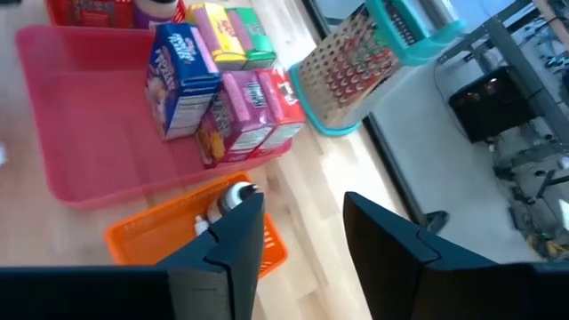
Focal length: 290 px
Of the two candidates, the orange basket near (145,238) and the small bottle near (156,14), the one nearest the TCP is the orange basket.
